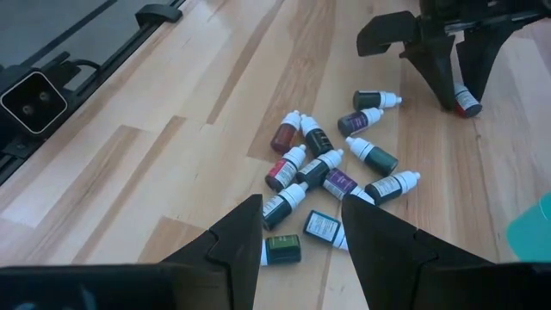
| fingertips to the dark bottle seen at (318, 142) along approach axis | 14.0 centimeters |
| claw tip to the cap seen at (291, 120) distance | 16.0 centimeters |
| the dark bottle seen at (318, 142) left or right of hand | Right |
